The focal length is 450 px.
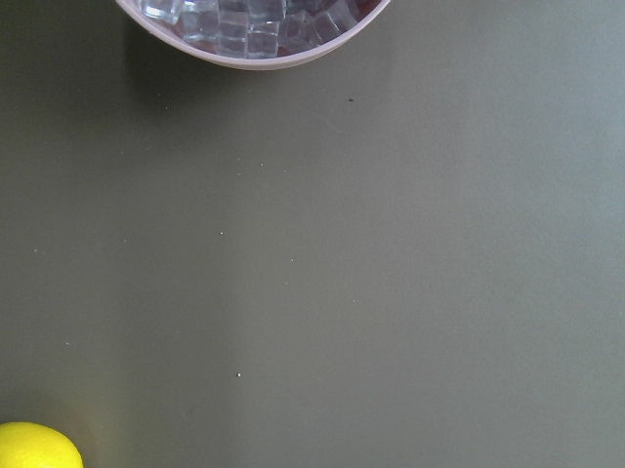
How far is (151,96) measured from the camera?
13.61 inches

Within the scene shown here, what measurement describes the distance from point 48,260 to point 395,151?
28.4 cm

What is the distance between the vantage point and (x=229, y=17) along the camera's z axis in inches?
11.49

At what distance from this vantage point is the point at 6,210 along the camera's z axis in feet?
1.15

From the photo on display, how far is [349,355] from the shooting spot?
0.36 meters

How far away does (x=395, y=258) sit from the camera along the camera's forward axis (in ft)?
1.18

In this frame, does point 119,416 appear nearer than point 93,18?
No

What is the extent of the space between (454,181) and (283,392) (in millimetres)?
216

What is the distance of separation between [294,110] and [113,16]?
0.15 m

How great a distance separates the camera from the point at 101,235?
13.87 inches

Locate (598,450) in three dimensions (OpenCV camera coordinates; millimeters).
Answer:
(236, 182, 373)

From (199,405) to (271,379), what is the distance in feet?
0.20

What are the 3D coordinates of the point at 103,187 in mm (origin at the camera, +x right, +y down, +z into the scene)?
(-163, -35, 350)

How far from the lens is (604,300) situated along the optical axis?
364 millimetres

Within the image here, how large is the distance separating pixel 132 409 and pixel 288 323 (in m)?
0.14

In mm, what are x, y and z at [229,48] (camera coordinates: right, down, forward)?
(-55, -121, 296)

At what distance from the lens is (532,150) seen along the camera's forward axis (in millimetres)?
354

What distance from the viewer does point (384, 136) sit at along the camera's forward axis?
0.35 m

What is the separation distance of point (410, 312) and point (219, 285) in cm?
15.4
